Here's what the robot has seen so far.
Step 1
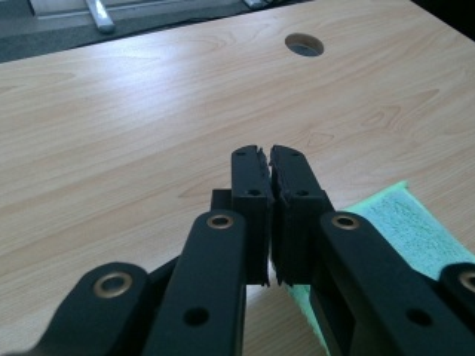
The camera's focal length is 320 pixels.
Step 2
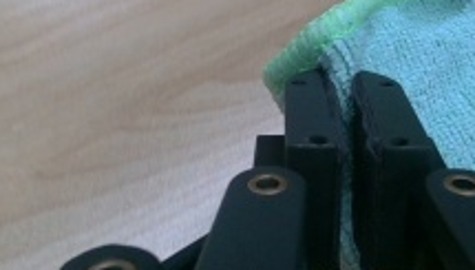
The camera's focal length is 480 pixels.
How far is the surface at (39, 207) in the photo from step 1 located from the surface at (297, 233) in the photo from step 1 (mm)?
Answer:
209
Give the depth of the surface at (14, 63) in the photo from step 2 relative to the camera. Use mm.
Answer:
170
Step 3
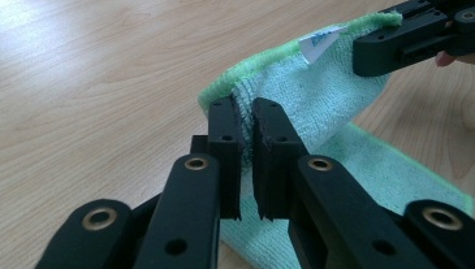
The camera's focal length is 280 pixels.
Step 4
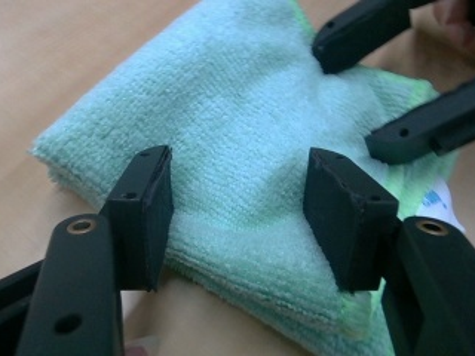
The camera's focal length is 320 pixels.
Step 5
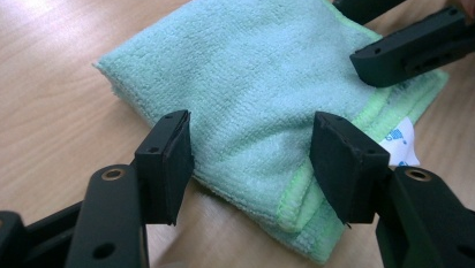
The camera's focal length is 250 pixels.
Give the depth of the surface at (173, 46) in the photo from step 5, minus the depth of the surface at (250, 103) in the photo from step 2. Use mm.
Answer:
-64
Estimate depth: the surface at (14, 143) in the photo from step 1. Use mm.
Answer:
256
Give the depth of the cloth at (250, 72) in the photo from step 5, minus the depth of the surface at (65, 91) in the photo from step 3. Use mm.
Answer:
-86
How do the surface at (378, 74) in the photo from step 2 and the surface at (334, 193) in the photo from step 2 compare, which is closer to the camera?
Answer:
surface at (334, 193) in the photo from step 2
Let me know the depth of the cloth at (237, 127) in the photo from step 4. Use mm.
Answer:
106
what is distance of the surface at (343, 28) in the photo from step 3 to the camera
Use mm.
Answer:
134
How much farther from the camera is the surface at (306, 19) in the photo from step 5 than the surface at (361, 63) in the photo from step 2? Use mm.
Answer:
24
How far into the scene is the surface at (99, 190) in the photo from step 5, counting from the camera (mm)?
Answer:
62
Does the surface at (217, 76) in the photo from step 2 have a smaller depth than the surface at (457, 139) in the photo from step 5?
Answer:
No
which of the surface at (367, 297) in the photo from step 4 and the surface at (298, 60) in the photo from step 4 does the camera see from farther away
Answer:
surface at (298, 60) in the photo from step 4
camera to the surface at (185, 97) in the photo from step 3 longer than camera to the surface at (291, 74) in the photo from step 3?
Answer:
Yes
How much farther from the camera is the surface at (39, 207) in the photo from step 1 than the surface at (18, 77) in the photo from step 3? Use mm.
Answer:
32
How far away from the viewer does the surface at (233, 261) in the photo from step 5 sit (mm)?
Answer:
95
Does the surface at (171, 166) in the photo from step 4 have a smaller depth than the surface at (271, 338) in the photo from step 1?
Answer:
Yes
